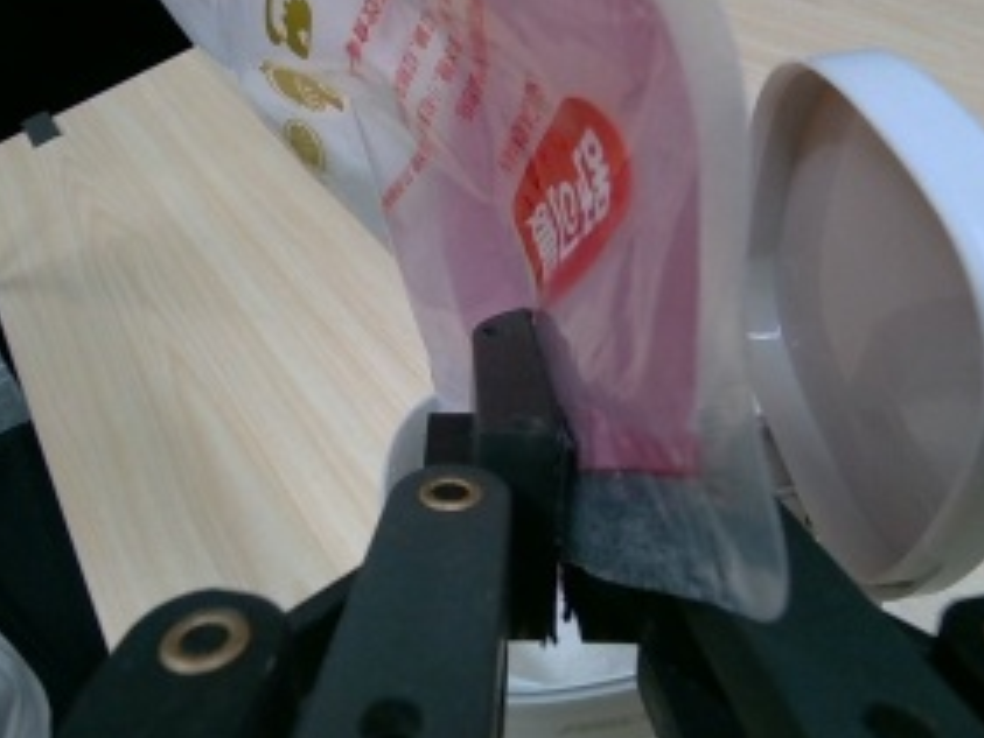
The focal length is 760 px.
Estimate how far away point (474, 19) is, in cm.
9.4
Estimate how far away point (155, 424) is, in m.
0.336
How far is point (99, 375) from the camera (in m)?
0.363
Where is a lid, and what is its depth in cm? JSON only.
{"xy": [915, 299], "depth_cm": 10.2}
